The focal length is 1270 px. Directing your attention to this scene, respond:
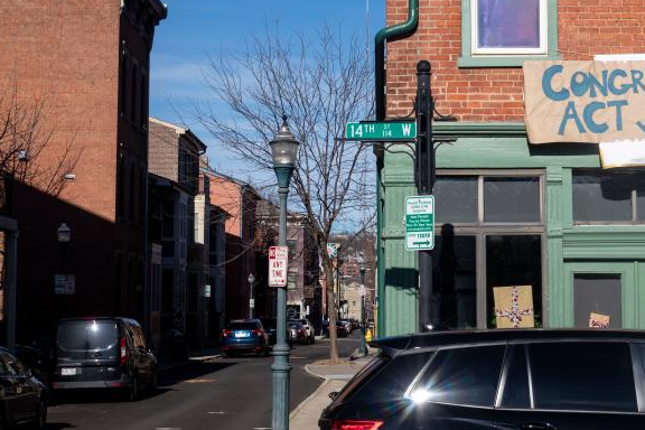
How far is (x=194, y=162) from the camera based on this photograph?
66.7 metres

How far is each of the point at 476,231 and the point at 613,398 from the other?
6.09m

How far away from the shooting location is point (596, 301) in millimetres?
14464

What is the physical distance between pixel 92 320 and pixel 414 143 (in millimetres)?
15199

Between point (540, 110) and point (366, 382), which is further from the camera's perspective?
point (540, 110)

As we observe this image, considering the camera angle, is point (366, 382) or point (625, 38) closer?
point (366, 382)

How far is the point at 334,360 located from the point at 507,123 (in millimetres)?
27662

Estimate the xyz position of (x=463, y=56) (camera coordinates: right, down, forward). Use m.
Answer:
(1.63, -1.84, 14.68)

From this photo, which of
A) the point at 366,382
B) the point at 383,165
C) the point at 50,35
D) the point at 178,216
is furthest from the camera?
the point at 178,216

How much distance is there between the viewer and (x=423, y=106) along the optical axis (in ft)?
43.4

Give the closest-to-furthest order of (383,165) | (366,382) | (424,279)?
(366,382) < (424,279) < (383,165)

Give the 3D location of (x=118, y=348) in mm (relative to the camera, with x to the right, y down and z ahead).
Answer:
(-4305, 2818, 27532)

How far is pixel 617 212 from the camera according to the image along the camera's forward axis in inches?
571

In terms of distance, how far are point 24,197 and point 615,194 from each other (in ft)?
110

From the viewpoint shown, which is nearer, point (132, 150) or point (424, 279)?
point (424, 279)

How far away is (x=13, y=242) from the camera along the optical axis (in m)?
35.1

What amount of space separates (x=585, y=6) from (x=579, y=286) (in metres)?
3.26

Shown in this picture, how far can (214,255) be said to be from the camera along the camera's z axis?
77.8m

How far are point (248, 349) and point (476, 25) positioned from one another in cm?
4240

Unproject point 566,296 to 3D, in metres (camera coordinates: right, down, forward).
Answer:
(2.77, 0.93, 14.42)

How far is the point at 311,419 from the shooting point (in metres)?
21.8

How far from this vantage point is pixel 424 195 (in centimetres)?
1282

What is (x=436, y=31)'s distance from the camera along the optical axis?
48.5 ft
